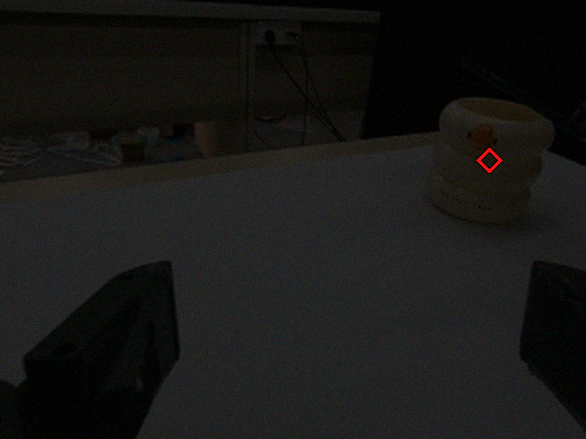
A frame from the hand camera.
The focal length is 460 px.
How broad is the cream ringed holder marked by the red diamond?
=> 10.1 centimeters
